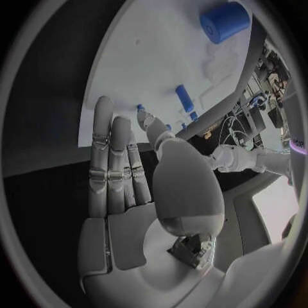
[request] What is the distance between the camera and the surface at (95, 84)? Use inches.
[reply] 3 in
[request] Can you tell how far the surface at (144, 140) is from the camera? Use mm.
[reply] 306 mm
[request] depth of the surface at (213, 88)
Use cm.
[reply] 16 cm
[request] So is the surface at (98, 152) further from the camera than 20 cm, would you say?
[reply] no
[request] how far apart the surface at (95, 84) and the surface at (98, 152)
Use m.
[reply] 0.06 m
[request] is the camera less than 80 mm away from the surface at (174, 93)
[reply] no
